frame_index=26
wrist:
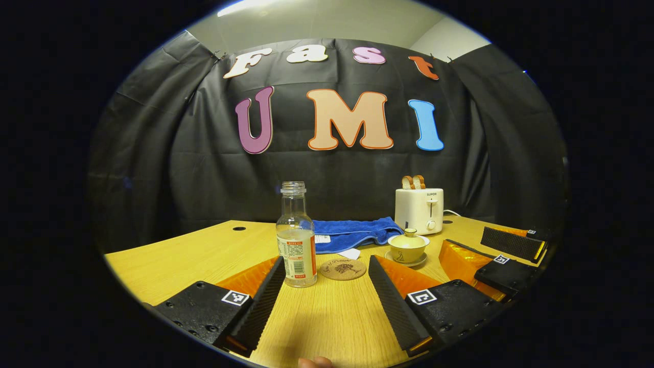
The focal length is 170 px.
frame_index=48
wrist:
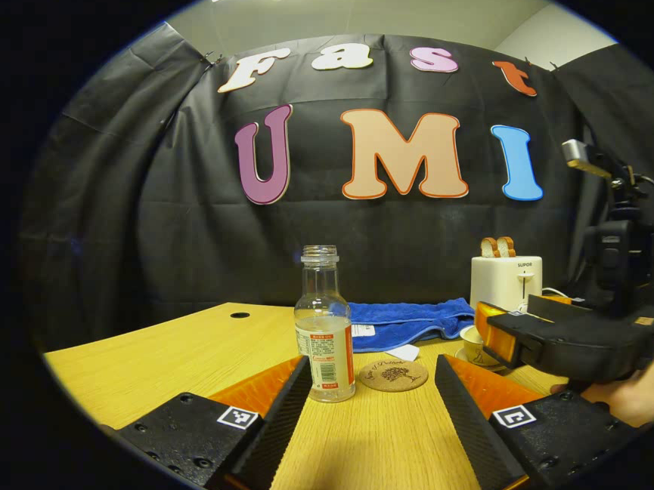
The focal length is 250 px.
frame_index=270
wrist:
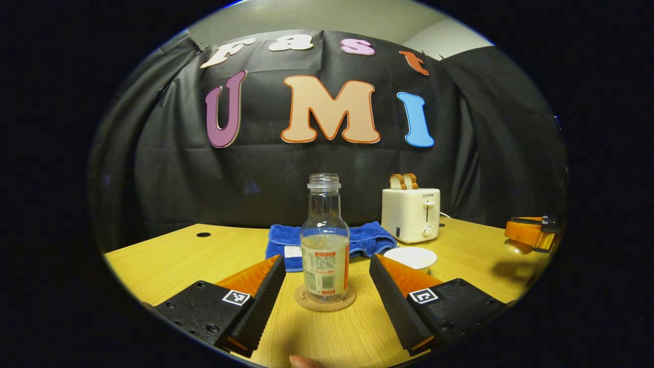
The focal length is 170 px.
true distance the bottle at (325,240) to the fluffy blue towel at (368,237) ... 251 mm.
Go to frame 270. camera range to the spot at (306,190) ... 596 mm.
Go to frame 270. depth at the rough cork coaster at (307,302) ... 199 mm.
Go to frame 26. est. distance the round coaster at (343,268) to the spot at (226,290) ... 303 mm.
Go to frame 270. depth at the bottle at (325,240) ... 184 mm.
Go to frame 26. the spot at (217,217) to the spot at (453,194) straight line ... 1206 mm.
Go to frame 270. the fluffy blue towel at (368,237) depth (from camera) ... 396 mm.
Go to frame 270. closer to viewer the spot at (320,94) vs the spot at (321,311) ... The spot at (321,311).
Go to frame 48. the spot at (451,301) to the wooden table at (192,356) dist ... 603 mm.
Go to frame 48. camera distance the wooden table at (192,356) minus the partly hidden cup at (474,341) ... 108 mm.
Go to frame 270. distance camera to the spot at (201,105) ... 503 mm.
